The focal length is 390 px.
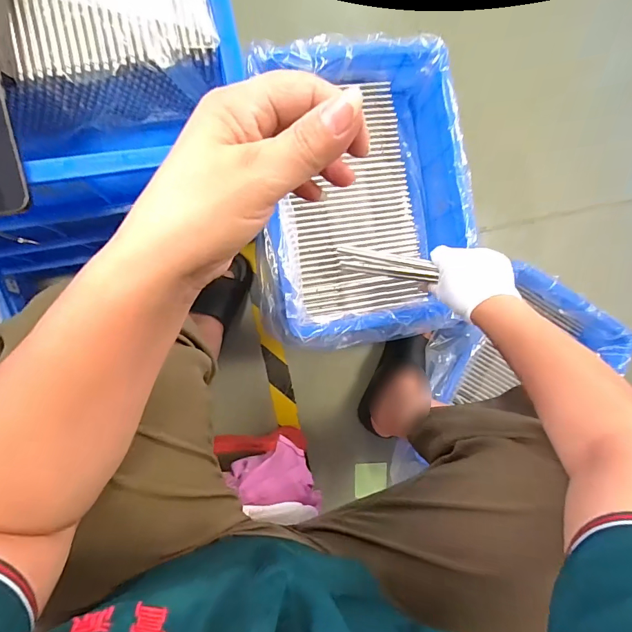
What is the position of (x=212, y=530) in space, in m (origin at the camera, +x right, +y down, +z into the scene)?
(-0.099, 0.204, 0.371)

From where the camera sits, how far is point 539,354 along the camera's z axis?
377mm

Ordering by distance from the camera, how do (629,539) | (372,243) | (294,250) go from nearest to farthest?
(629,539)
(294,250)
(372,243)

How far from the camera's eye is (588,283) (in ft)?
3.442

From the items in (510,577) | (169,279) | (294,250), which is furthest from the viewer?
(294,250)

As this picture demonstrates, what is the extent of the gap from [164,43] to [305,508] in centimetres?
54.1

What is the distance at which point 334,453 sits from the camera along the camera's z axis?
776 millimetres

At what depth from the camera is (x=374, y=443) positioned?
78.1 centimetres

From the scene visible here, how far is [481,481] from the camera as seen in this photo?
0.393 m

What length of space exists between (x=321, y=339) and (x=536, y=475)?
29.9cm

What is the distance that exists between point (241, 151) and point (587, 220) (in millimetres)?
1148

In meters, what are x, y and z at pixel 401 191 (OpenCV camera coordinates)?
(0.140, -0.203, 0.638)

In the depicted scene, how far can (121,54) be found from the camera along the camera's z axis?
0.346m

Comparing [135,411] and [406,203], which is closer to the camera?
[135,411]

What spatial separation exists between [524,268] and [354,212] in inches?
12.99

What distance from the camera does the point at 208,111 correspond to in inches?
6.77

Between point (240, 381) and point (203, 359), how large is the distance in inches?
14.56

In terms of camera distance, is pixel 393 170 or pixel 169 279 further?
pixel 393 170

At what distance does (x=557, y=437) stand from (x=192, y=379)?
0.331m

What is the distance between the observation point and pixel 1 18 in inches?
12.59

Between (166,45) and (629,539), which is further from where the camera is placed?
(166,45)

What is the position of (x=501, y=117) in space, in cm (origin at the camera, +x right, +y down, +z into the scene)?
(43.2, -46.1, 90.8)

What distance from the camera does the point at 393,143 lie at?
0.638 metres
